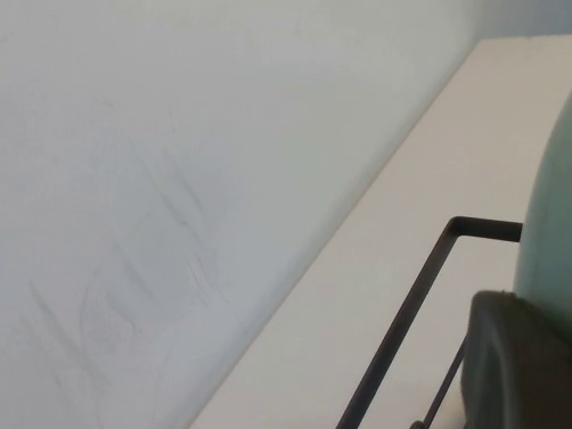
Input: Estimate, in the real 3D scene, the distance from the point at (472, 361) to the bare pale wall seen at (146, 146). Measure in inches.
Output: 12.9
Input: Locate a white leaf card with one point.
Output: can't see any white leaf card
Input: Calculate the distance from the point at (68, 371) to the point at (222, 157). Measure in inches.
Output: 6.6
